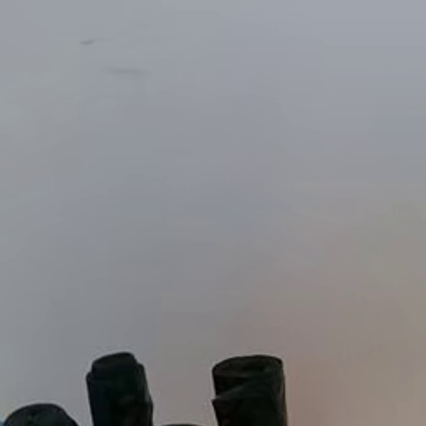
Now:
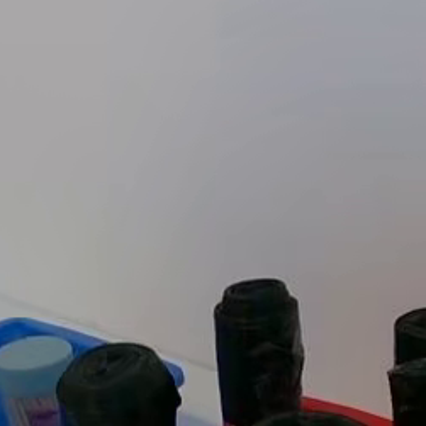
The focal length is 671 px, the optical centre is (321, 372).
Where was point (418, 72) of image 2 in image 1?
[205, 198]
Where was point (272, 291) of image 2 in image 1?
[126, 360]
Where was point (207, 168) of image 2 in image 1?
[48, 273]
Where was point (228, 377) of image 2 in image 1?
[101, 423]
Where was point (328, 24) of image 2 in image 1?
[136, 167]
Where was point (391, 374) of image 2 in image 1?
[213, 401]
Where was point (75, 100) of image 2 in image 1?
out of view
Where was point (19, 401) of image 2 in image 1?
out of view
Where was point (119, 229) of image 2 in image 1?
out of view
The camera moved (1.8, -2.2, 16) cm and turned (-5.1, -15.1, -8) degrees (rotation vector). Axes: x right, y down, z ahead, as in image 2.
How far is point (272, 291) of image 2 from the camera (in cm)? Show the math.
Match in image 1: (126, 360)
Lens distortion: small
Corrected for the turn = (126, 360) rotated by (5.1, 15.1, 8) degrees = (314, 287)
Shift in x = 314 - 272 = 42 px
Pixels from centre = 314 - 321 = -7 px
Depth = (focal length * move right - pixels from centre * move ahead) / shift = (671 * 1.8 - (-7) * 16) / 42 = (1207.8 - (-112)) / 42 = 1319.8 / 42 = 31.4 cm
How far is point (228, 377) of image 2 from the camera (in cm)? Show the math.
Match in image 1: (101, 423)
Lens distortion: small
Corrected for the turn = (101, 423) rotated by (5.1, 15.1, 8) degrees = (284, 344)
Shift in x = 284 - 228 = 56 px
Pixels from centre = 284 - 321 = -37 px
Depth = (focal length * move right - pixels from centre * move ahead) / shift = (671 * 1.8 - (-37) * 16) / 56 = (1207.8 - (-592)) / 56 = 1799.8 / 56 = 32.1 cm
